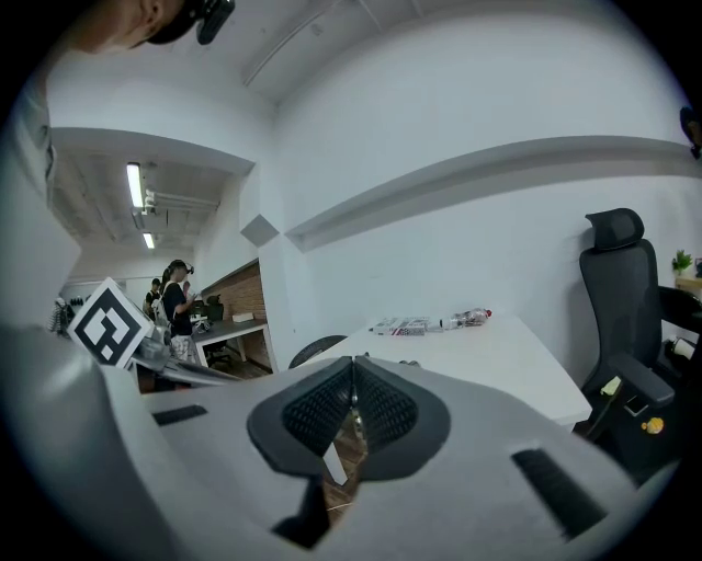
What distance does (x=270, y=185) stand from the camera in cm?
113.9

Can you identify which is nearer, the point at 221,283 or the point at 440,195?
the point at 440,195

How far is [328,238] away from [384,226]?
42.5 centimetres

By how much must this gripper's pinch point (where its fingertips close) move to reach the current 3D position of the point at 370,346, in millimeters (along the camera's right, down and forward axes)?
(86, 242, 559)

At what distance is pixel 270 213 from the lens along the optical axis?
44.06 inches

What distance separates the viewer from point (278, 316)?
1.249 m

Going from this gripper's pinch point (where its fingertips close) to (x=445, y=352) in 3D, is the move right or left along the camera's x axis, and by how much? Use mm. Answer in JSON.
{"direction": "right", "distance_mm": 324}

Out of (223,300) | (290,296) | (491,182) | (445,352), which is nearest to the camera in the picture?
(445,352)

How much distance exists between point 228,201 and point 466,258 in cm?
311.0

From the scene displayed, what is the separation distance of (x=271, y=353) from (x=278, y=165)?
1.934 metres

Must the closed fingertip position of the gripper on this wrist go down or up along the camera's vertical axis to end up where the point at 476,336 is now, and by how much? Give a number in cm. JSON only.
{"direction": "down", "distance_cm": 17.4}

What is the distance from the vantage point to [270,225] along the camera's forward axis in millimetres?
1126

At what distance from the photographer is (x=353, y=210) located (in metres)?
1.016

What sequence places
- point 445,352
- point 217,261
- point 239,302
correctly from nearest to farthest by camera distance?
1. point 445,352
2. point 239,302
3. point 217,261

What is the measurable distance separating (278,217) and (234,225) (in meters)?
1.372

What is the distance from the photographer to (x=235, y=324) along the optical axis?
176.4 cm

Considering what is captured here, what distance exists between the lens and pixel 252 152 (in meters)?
1.087

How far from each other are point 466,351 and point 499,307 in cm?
36.6

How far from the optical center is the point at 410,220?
826mm

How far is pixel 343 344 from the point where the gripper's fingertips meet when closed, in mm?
686

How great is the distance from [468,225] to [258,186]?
4.645 feet

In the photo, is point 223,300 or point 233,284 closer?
point 233,284

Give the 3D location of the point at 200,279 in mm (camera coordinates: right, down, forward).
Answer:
(-4478, 79, 3881)

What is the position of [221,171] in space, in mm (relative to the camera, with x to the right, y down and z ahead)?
(-2253, -1832, 2116)

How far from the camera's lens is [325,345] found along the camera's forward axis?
1127mm

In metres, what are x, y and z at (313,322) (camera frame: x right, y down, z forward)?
(-0.301, 0.356, 1.251)
